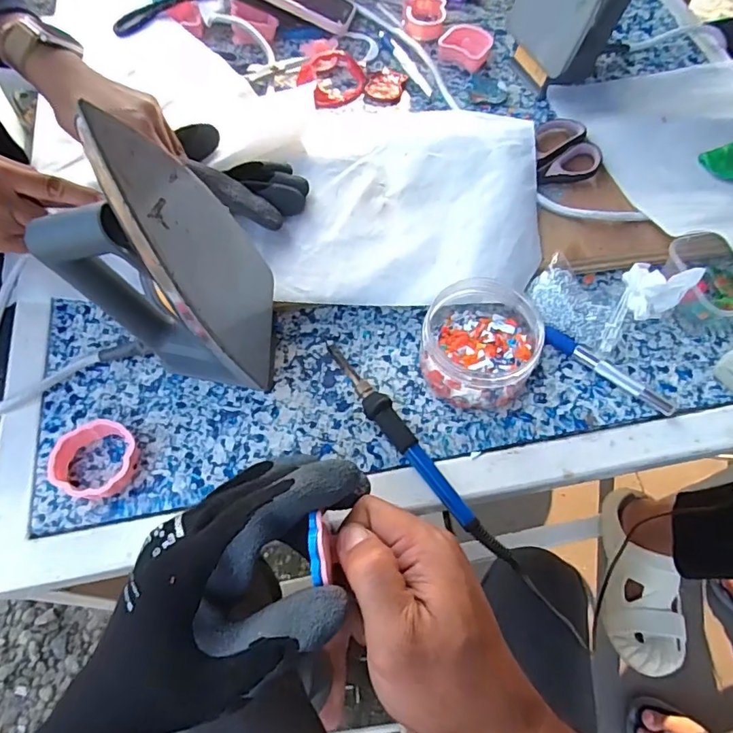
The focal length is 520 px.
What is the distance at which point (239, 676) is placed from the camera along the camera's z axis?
0.224m

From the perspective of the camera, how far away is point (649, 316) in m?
0.457

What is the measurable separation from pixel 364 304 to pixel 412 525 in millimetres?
238

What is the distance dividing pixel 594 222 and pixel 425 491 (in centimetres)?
30.4

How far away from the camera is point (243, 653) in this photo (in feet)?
0.735

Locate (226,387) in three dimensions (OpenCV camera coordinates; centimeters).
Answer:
(-11.5, 1.8, 43.0)

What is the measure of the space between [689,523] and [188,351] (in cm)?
68.2

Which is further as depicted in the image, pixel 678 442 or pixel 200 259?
pixel 678 442

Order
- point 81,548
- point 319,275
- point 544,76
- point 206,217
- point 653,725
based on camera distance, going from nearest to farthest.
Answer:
point 206,217 → point 81,548 → point 319,275 → point 544,76 → point 653,725

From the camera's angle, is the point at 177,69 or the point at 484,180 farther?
the point at 177,69

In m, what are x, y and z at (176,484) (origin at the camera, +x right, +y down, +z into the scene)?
(-0.141, 0.088, 0.389)

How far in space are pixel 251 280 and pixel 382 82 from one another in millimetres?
352

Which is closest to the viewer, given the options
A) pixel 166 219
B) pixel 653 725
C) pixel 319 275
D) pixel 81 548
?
pixel 166 219

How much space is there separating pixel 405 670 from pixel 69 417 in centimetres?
33.0

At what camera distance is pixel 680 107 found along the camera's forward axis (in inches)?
23.25

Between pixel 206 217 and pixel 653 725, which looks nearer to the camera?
pixel 206 217

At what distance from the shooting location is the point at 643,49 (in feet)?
2.108

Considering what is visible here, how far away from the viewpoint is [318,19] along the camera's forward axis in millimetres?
646

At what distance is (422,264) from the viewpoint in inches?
18.25

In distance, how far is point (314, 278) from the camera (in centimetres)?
46.0

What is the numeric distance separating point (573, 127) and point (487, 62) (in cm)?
16.4

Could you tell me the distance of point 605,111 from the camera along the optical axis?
0.578 meters

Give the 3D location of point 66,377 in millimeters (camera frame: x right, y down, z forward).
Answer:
(-245, 9, 429)
